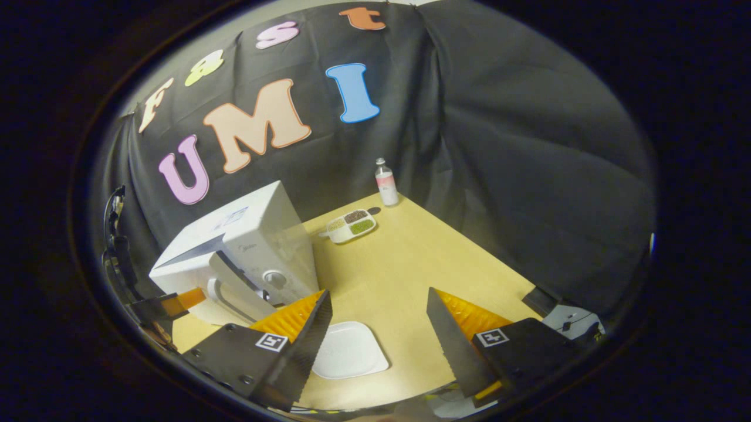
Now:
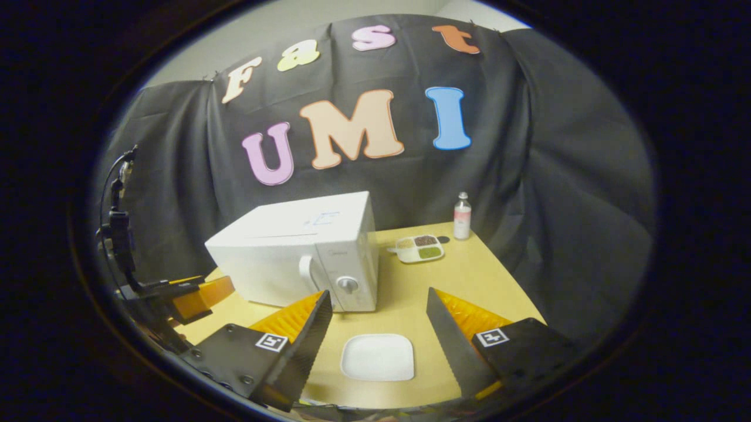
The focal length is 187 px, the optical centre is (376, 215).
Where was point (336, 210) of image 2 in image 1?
[245, 205]
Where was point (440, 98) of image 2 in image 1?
[341, 75]
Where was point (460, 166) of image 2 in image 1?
[374, 135]
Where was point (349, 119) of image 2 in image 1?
[251, 115]
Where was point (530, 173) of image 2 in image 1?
[450, 128]
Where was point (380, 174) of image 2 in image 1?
[293, 162]
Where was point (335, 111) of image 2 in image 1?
[236, 111]
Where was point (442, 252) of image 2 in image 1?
[375, 223]
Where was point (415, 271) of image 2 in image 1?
[351, 250]
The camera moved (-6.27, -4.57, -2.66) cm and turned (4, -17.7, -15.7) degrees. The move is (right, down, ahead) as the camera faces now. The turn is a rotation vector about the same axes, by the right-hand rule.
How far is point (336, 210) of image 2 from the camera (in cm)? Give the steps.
Match in image 1: (245, 205)
Lens distortion: too large to triangulate
Estimated depth ~ 44.4 cm
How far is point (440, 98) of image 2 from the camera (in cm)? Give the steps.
Match in image 1: (341, 75)
Lens distortion: too large to triangulate
Estimated depth ~ 56.1 cm
